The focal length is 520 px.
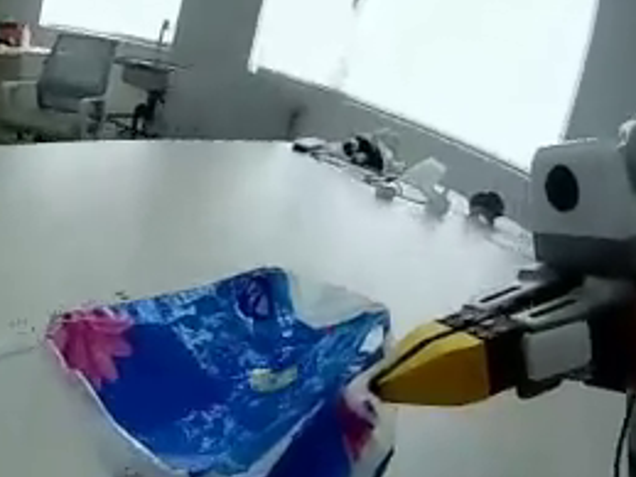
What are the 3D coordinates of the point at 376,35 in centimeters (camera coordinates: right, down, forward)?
(36.0, -105.8, 259.8)

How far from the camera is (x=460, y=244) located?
1.248 m

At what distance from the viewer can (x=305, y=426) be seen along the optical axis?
140 millimetres

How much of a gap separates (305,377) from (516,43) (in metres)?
2.513

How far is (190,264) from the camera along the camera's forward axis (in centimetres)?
66.0

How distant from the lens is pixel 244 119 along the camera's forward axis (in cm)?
300.8

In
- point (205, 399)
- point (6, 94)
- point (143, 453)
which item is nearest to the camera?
point (143, 453)

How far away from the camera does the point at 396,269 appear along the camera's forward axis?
90.5 cm

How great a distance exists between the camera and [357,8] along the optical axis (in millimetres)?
2615

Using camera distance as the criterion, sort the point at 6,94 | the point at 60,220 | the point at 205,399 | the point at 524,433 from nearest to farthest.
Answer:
the point at 205,399 → the point at 524,433 → the point at 60,220 → the point at 6,94

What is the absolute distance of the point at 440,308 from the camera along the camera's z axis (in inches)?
31.91

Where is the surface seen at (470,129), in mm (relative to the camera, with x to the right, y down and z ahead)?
(770, -536, 2454)

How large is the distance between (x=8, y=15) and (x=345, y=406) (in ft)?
17.370

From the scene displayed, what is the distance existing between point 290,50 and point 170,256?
8.053ft

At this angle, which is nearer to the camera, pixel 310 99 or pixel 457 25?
pixel 457 25

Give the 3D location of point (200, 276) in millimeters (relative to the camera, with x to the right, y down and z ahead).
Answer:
(-147, 47, 633)

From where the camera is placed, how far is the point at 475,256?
3.909ft

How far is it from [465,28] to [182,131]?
187.2 centimetres

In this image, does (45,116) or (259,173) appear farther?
(45,116)

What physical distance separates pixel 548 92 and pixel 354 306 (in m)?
2.411

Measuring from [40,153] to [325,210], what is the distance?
1.965 feet

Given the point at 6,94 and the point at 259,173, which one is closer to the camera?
the point at 259,173

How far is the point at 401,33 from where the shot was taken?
8.298 ft
